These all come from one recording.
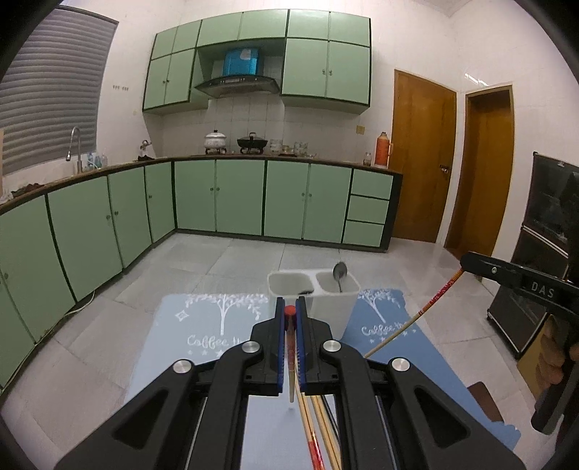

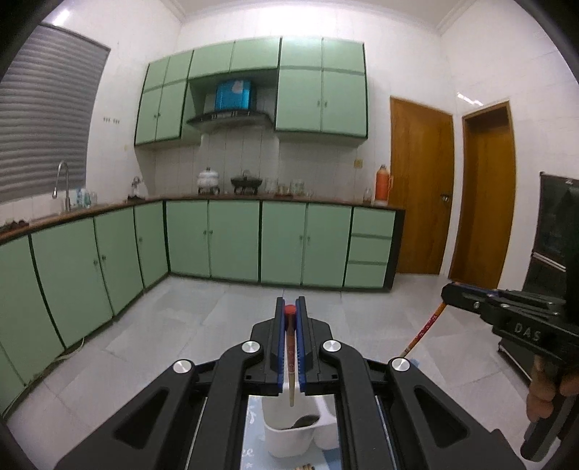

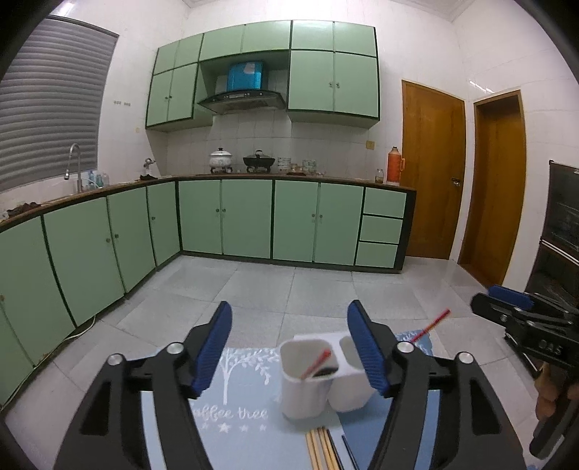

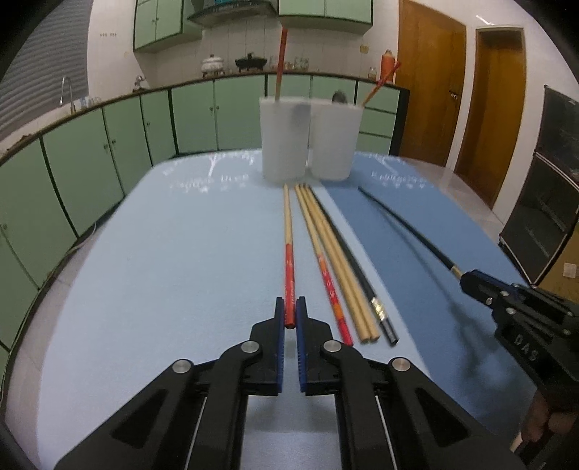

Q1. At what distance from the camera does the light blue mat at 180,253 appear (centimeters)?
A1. 20 centimetres

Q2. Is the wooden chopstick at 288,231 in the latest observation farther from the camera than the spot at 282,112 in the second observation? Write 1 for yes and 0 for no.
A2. 0

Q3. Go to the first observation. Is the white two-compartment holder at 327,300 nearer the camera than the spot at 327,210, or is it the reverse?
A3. the white two-compartment holder at 327,300

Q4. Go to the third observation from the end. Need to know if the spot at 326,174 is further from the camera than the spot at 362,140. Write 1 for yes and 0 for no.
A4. 1

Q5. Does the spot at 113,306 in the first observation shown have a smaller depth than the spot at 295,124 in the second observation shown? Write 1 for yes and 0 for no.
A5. 1

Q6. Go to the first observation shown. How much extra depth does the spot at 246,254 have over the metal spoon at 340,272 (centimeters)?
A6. 142 centimetres

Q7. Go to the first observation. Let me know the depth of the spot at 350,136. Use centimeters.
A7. 208 centimetres

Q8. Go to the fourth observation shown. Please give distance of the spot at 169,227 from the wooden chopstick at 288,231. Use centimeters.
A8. 14 centimetres

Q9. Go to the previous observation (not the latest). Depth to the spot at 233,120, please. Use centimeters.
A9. 208 centimetres

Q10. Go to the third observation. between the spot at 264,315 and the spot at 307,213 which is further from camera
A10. the spot at 307,213

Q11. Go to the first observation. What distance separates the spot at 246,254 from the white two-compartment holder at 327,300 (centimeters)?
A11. 152 centimetres

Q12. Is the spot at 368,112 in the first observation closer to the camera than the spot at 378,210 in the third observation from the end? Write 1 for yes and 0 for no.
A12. 0

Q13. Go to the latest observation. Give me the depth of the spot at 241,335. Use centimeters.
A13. 14 centimetres

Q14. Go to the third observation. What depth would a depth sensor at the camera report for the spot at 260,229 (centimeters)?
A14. 188 centimetres

